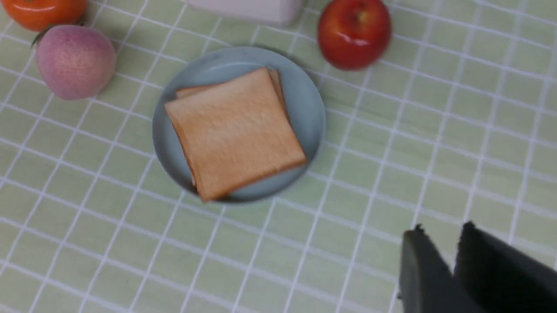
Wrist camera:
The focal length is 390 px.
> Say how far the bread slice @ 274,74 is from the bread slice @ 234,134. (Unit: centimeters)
approximately 8.6 cm
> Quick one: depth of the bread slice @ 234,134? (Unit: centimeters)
approximately 40.4 cm
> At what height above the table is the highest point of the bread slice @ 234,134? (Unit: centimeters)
approximately 3.6 cm
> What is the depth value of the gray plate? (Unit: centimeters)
approximately 43.7 cm
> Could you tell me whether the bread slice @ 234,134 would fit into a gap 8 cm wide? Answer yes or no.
no
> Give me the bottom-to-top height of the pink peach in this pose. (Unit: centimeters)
approximately 7.5 cm
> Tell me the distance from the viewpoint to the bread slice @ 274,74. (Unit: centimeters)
approximately 43.6 cm
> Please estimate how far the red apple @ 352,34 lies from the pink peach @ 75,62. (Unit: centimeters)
approximately 28.2 cm
